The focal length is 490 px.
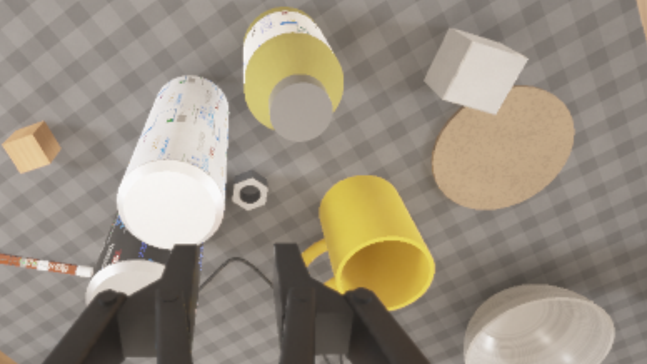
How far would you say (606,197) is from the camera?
0.44 m

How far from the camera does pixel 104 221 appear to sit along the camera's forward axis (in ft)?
1.25

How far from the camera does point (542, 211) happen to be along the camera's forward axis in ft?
1.44

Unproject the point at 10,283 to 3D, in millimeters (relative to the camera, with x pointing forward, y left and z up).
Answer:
(398, 277, -90)

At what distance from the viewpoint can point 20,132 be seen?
32.2 cm

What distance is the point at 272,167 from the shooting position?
38.0 cm

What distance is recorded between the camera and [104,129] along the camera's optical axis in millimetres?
342

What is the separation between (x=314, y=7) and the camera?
0.33 m

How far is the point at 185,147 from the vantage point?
0.24 metres

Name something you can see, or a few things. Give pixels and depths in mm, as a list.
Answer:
- coaster (502, 149): 398 mm
- mug (367, 221): 343 mm
- pencil (19, 261): 379 mm
- block (32, 147): 315 mm
- can (179, 166): 222 mm
- nut (250, 199): 383 mm
